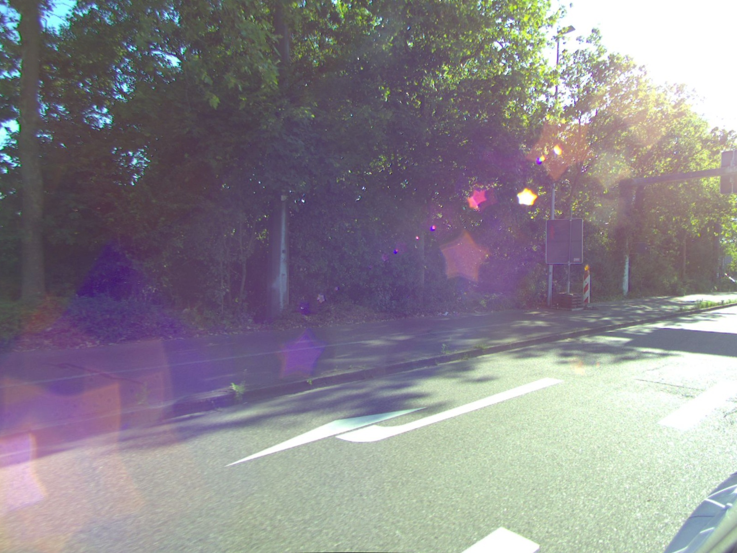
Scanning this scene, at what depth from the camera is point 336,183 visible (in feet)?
32.9

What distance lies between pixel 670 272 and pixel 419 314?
25236 mm

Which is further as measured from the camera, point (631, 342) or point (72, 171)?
point (631, 342)

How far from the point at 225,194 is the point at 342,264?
363 centimetres

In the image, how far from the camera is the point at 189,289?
1148cm

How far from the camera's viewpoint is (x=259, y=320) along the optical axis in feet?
36.9

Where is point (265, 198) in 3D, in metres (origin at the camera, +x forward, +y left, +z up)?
(9.52, 2.17, 1.58)

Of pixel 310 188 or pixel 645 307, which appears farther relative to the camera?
pixel 645 307

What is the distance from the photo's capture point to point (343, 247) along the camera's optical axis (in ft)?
37.6

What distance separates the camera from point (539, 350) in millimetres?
8887

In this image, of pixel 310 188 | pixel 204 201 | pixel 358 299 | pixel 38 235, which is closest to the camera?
pixel 38 235

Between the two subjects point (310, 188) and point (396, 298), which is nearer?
point (310, 188)

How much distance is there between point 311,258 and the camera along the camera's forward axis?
35.5 ft

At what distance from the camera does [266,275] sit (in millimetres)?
11070

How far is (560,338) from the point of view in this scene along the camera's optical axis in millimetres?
10527

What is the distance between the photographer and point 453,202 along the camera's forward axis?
13.7 m

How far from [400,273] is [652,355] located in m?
6.45

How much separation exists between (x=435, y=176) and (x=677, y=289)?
2600 cm

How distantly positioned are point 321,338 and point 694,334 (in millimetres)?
9360

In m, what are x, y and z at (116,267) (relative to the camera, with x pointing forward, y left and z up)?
(8.79, 4.95, 0.16)

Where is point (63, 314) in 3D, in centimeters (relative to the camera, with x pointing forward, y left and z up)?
(728, 497, -59)

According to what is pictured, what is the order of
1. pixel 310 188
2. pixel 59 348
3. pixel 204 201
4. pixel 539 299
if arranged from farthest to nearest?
pixel 539 299, pixel 310 188, pixel 204 201, pixel 59 348

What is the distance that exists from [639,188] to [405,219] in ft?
70.2
